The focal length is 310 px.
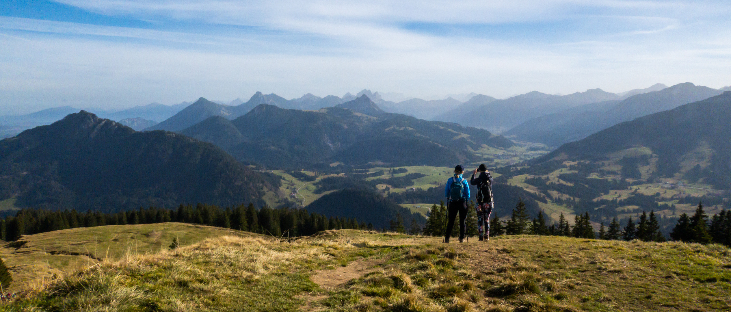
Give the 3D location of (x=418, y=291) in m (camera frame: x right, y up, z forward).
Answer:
(1.59, -4.11, 9.31)

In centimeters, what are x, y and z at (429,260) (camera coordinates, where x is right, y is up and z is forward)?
(267, -436, 1287)

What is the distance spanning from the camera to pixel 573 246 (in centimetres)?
1595

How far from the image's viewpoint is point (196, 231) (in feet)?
248

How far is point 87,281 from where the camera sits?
7.68 meters

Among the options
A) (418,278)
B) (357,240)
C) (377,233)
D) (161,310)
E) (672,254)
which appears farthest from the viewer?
(377,233)

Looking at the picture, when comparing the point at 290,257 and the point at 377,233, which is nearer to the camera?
the point at 290,257

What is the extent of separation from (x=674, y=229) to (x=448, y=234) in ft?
228

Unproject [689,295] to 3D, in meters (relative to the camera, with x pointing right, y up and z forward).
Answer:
(9.13, -3.94, 8.69)

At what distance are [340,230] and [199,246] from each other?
20.3 m

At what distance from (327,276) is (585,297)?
27.8 ft

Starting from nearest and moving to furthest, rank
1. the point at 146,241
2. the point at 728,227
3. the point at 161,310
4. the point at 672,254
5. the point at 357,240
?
the point at 161,310 → the point at 672,254 → the point at 357,240 → the point at 728,227 → the point at 146,241

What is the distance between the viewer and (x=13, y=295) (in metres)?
7.46

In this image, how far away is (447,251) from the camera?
13.9 meters

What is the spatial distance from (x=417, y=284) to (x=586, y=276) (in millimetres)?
6071

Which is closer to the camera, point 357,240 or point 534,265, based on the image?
point 534,265

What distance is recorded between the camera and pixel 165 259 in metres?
11.2

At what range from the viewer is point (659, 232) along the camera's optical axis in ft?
200

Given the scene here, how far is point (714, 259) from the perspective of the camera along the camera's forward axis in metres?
11.8

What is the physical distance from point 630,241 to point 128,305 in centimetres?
2386

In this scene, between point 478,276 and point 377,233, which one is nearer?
point 478,276

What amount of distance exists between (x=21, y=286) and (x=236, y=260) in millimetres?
5751

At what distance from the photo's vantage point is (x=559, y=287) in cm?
972
